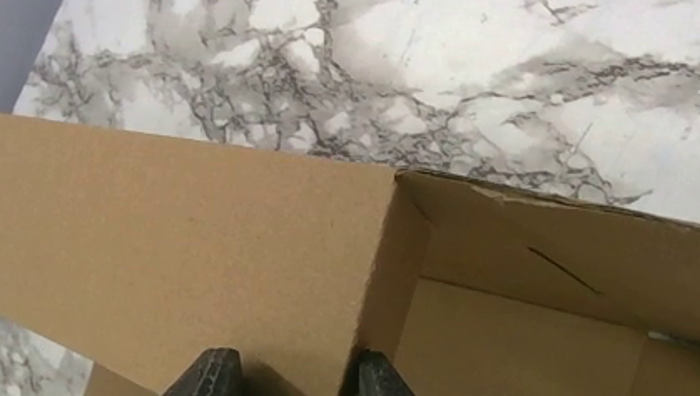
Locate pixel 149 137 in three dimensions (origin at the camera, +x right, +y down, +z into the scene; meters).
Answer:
(-0.051, -0.015, 0.185)

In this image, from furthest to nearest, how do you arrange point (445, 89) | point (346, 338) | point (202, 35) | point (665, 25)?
point (202, 35)
point (445, 89)
point (665, 25)
point (346, 338)

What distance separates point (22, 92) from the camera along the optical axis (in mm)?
615

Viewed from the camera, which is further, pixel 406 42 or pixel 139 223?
pixel 406 42

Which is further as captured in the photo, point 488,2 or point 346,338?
point 488,2

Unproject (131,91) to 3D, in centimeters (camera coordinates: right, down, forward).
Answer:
(-15.5, -7.5, 51.7)

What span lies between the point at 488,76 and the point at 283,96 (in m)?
0.129

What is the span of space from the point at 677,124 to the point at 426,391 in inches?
5.90

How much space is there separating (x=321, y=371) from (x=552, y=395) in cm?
17.8

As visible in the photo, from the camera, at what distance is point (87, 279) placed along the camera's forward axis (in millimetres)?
185

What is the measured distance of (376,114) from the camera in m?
0.381

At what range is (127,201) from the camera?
18.3 cm

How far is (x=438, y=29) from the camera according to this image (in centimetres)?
37.3

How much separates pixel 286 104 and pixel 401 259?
28.7 cm

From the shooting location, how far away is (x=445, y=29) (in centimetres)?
37.2

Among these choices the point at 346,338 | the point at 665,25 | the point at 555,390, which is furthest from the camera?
the point at 665,25

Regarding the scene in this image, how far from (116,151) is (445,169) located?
0.616 feet

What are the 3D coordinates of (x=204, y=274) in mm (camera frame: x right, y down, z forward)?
(-32, 17, 160)

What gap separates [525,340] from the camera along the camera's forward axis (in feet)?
0.977

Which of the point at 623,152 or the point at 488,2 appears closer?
the point at 623,152

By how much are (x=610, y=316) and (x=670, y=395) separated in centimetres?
3.6

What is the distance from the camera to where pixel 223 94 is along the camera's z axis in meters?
0.457

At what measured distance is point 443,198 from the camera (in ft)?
0.491
